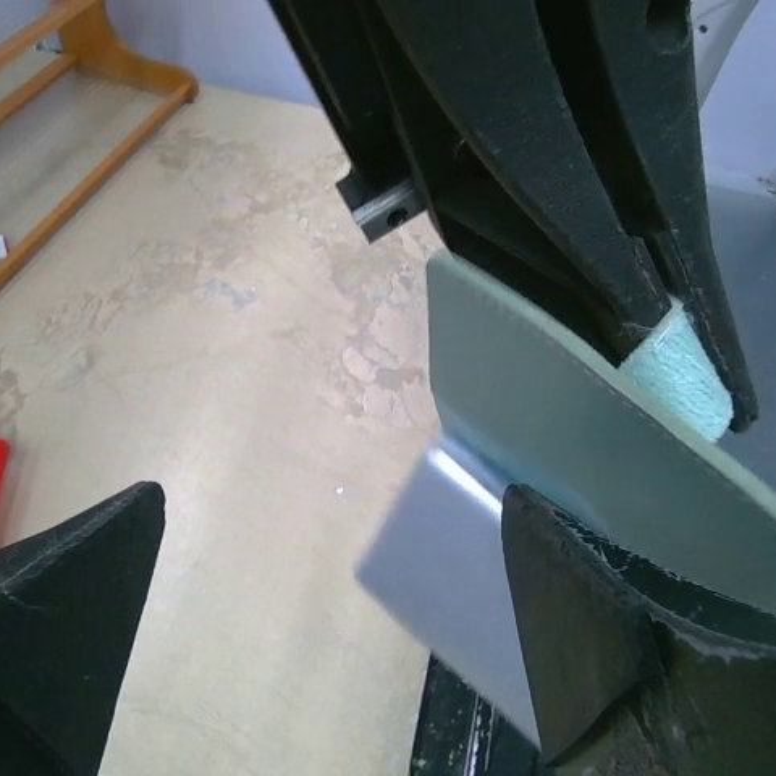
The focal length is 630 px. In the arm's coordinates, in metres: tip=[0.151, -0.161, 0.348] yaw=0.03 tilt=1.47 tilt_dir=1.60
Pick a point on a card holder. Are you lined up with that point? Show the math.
Card holder: pixel (619, 469)
Going straight down, the gripper lands at: (335, 729)
Error right in the picture ≈ 0.056 m
Error up in the picture ≈ -0.009 m, after correcting for the viewing angle (in raw pixels, the point is above the landing spot)
Picture right, in the arm's axes = (cos(yaw), sin(yaw)) = (cos(0.03), sin(0.03)) = (1.000, 0.030)
Picture up, in the arm's axes = (-sin(yaw), cos(yaw)) = (-0.030, 1.000)
Move = error right × picture right + error up × picture up = 0.056 × (1.000, 0.030) + (-0.009) × (-0.030, 1.000) = (0.056, -0.007) m
Target = tip + move = (0.151, -0.161) + (0.056, -0.007) = (0.207, -0.168) m
Distance to move = √(0.056² + (-0.007)²) = 0.056 m
Lined up (within 0.02 m)? 0.056 ≥ 0.02, so no
